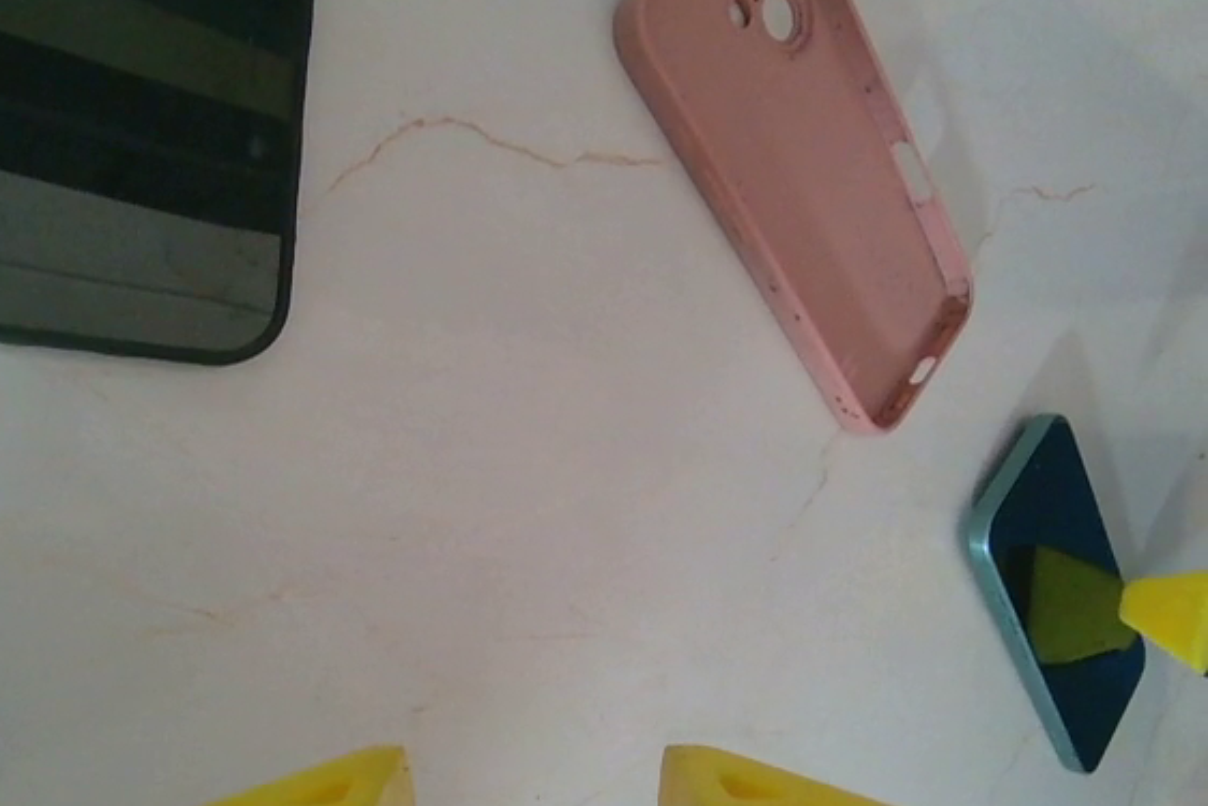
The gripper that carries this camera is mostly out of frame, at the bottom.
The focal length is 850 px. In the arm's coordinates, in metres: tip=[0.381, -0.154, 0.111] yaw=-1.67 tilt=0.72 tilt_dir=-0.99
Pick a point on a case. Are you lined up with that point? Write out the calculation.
Case: at (757, 72)
Going straight down, the gripper lands at: (276, 642)
Gap right in the image: about 0.134 m
Gap up in the image: about 0.142 m
Image right, in the arm's axes = (cos(yaw), sin(yaw)) = (cos(-1.67), sin(-1.67)) = (-0.099, -0.995)
Image up, in the arm's axes = (-sin(yaw), cos(yaw)) = (0.995, -0.099)
Move = gap right * image right + gap up * image up = 0.134 * (-0.099, -0.995) + 0.142 * (0.995, -0.099) = (0.128, -0.147) m
Target = tip + move = (0.381, -0.154) + (0.128, -0.147) = (0.509, -0.301) m
Distance to move = sqrt(0.128^2 + (-0.147)^2) = 0.195 m
Lined up (within 0.02 m)? 0.195 >= 0.02, so no
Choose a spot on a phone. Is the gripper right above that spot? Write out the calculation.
Phone: at (1032, 512)
Going straight down, the gripper lands at: (276, 642)
Gap right in the image: about 0.272 m
Gap up in the image: about 0.013 m
Image right, in the arm's axes = (cos(yaw), sin(yaw)) = (cos(-1.67), sin(-1.67)) = (-0.099, -0.995)
Image up, in the arm's axes = (-sin(yaw), cos(yaw)) = (0.995, -0.099)
Move = gap right * image right + gap up * image up = 0.272 * (-0.099, -0.995) + 0.013 * (0.995, -0.099) = (-0.014, -0.272) m
Target = tip + move = (0.381, -0.154) + (-0.014, -0.272) = (0.367, -0.426) m
Distance to move = sqrt((-0.014)^2 + (-0.272)^2) = 0.272 m
Lined up (within 0.02 m)? 0.272 >= 0.02, so no
